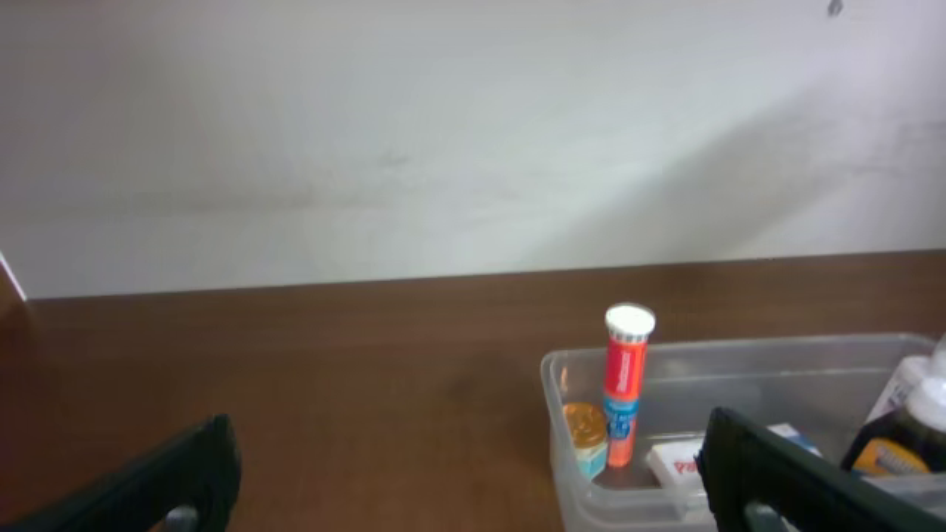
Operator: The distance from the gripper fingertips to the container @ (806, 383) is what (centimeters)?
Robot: approx. 41.0 centimeters
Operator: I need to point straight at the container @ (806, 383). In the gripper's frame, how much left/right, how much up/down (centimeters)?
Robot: 27.4 centimeters right, 18.8 centimeters down
